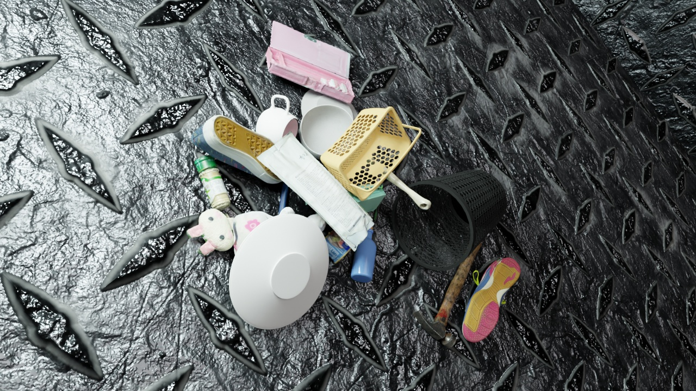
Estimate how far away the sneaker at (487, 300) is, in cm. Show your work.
Edges: (509, 257), (468, 341)
Real size across the view ≈ 23.9 cm
Size in pixels = √((509 - 468)² + (341 - 257)²) = 93 px
Focal length ≈ 500 px
Distance = focal length · real size / size in pixels = 500 · 23.9 / 93 = 128.5 cm
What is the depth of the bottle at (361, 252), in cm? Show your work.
Edges: (370, 229), (361, 282)
Real size across the view ≈ 12.4 cm
Size in pixels = √((370 - 361)² + (282 - 229)²) = 54 px
Distance = focal length · real size / size in pixels = 500 · 12.4 / 54 = 114.8 cm
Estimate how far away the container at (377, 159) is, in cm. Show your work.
Edges: (398, 115), (339, 182)
Real size across the view ≈ 19.3 cm
Size in pixels = √((398 - 339)² + (182 - 115)²) = 89 px
Distance = focal length · real size / size in pixels = 500 · 19.3 / 89 = 108.4 cm
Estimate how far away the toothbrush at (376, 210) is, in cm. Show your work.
Edges: (382, 185), (372, 231)
Real size across the view ≈ 11.5 cm
Size in pixels = √((382 - 372)² + (231 - 185)²) = 47 px
Distance = focal length · real size / size in pixels = 500 · 11.5 / 47 = 122.3 cm
